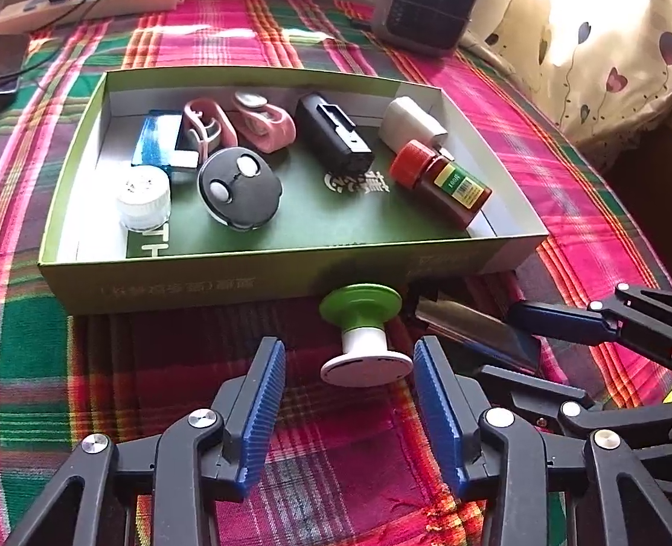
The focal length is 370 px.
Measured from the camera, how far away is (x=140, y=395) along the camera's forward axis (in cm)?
12.2

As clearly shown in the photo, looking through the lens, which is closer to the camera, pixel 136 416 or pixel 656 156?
pixel 136 416

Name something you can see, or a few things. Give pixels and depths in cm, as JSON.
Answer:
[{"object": "white jar", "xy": [143, 197], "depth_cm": 14.6}, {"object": "power strip", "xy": [87, 2], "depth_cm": 26.5}, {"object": "red bottle", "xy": [441, 180], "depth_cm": 19.5}, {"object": "green box", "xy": [287, 263], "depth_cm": 13.5}, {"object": "small grey fan", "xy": [425, 0], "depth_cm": 33.6}, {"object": "green-topped white spool", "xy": [360, 330], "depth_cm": 13.8}]

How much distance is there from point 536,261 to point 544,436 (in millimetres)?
179

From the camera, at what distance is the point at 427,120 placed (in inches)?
8.52

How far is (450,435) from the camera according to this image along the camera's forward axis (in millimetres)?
78

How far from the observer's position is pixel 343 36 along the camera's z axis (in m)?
0.373

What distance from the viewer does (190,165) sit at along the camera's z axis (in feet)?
0.574

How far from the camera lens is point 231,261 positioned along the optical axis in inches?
4.91

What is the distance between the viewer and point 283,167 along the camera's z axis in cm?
20.6

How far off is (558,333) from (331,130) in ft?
0.558

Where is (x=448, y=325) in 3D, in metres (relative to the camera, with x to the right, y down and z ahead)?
(0.052, 0.025, 0.167)

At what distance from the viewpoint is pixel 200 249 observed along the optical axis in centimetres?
16.1

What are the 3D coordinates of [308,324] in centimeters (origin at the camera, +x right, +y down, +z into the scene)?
(-1.2, 2.2, 15.8)

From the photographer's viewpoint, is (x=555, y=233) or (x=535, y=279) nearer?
(x=535, y=279)

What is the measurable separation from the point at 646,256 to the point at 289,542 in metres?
0.399

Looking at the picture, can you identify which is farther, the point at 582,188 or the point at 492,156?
the point at 582,188

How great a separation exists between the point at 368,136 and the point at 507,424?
218 millimetres
